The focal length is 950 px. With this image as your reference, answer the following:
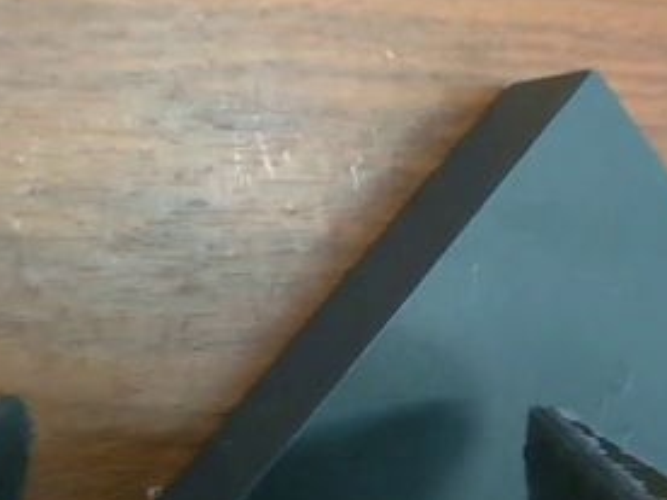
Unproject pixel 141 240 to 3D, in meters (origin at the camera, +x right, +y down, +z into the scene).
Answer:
(-0.033, -0.002, 0.159)

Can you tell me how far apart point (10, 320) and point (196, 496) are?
0.04 m

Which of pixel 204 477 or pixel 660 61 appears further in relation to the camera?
pixel 660 61

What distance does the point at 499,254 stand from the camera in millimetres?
161

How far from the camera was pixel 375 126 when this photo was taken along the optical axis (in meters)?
0.18

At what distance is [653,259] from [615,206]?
1.4cm

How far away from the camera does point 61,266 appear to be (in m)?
0.15

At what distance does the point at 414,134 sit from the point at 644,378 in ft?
0.21

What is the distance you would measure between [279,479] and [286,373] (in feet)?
0.08

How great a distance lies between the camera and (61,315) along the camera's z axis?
0.505 ft

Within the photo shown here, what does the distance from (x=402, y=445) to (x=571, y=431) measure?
1.34 inches

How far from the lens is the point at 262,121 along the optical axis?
16.9 cm

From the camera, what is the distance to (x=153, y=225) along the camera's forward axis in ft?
0.53

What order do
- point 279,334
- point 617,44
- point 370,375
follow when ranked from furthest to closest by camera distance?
1. point 617,44
2. point 279,334
3. point 370,375

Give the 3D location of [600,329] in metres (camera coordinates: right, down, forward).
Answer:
(0.049, 0.015, 0.172)

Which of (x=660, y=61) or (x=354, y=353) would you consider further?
(x=660, y=61)

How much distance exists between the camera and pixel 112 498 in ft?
0.52

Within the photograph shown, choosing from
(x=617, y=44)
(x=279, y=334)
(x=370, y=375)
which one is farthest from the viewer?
(x=617, y=44)

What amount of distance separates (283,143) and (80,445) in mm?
63

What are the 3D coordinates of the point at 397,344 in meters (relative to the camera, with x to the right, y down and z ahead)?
(0.010, 0.015, 0.153)

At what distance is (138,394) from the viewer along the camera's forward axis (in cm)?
16.0

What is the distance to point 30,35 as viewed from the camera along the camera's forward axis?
150 millimetres

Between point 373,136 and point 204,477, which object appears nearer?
point 204,477
